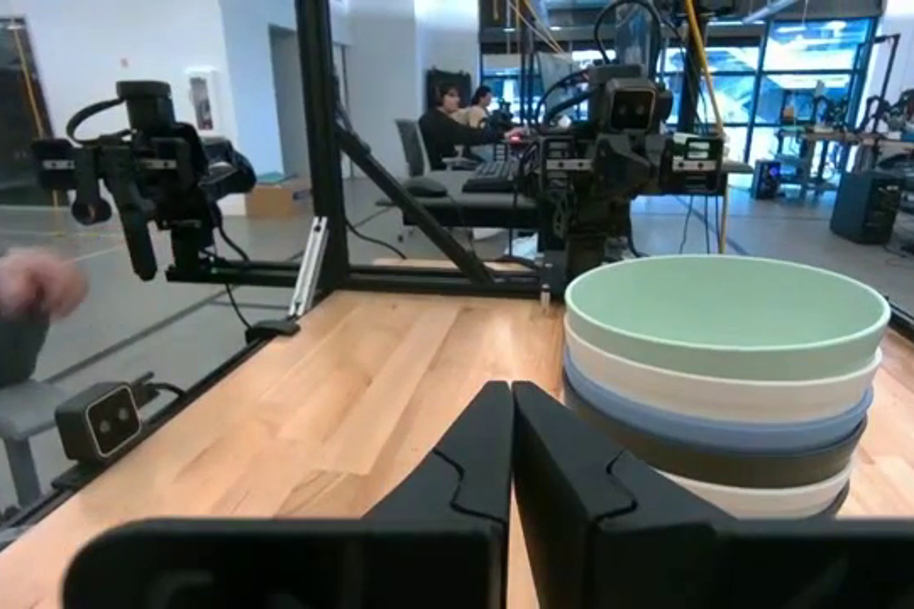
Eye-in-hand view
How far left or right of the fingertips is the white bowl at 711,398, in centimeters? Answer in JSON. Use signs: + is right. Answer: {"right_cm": 9.0}
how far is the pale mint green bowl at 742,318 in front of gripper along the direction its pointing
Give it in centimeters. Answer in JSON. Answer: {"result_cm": 20.2}
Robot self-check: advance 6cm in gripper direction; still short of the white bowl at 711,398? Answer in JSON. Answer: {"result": true}
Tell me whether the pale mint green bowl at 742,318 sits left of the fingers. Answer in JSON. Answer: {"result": false}
